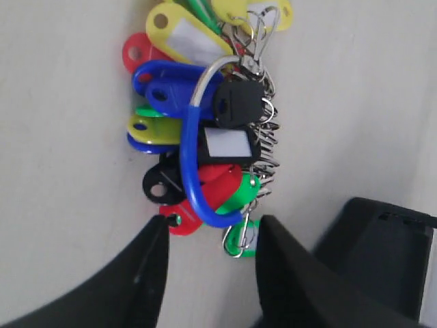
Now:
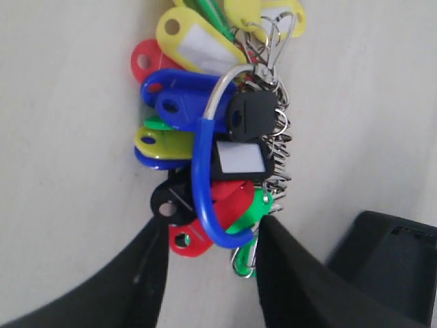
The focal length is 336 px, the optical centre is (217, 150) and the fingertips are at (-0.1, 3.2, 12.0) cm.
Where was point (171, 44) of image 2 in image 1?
[160, 37]
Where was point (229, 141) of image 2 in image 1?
[216, 128]
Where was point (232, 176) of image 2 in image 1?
[219, 159]
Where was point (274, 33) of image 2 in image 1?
[259, 27]
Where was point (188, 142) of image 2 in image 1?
[177, 128]
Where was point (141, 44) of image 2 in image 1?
[132, 37]
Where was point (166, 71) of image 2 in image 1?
[155, 62]
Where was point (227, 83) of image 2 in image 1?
[213, 73]
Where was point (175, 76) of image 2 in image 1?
[163, 66]
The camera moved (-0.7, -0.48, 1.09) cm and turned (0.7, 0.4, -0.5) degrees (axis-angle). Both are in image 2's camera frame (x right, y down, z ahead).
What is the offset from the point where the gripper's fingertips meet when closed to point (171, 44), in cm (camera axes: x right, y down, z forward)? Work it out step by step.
Same point in image 1: (160, 37)
Lens distortion: small
Corrected for the turn = (160, 37) rotated by (-0.7, -0.4, 0.5) degrees = (159, 41)
Parallax in x = 159 - 171 = -12 px
Pixels from centre = 159 - 217 = -58 px
Depth = (focal length * move right - pixels from centre * move ahead) / parallax = (336 * (-0.7) - (-58) * 1.09) / (-12) = (-235.2 - (-63.22)) / (-12) = -171.98 / (-12) = 14.3 cm
Right of the camera = (x - centre x) * depth / focal length = (171 - 217) * 14.3 / 336 = -2.0 cm
Down from the camera = (y - centre y) * depth / focal length = (44 - 150) * 14.3 / 336 = -4.5 cm
From the fingertips = (right, down, depth) - fingertips = (-2.0, -4.5, 14.3) - (-0.1, 3.2, 12.0) = (-1.9, -7.7, 2.3) cm
Is that point where the fingertips would close? no
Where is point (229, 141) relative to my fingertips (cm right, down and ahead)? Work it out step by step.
Same point in image 1: (216, 128)
Lens distortion: small
Corrected for the turn = (216, 128) rotated by (-0.7, -0.4, 0.5) degrees = (214, 132)
Parallax in x = 214 - 229 = -15 px
Pixels from centre = 214 - 217 = -3 px
Depth = (focal length * move right - pixels from centre * move ahead) / parallax = (336 * (-0.7) - (-3) * 1.09) / (-15) = (-235.2 - (-3.27)) / (-15) = -231.93 / (-15) = 15.5 cm
Right of the camera = (x - centre x) * depth / focal length = (229 - 217) * 15.5 / 336 = 0.6 cm
Down from the camera = (y - centre y) * depth / focal length = (141 - 150) * 15.5 / 336 = -0.4 cm
From the fingertips = (right, down, depth) - fingertips = (0.6, -0.4, 15.5) - (-0.1, 3.2, 12.0) = (0.7, -3.6, 3.5) cm
Is that point where the fingertips would close? no
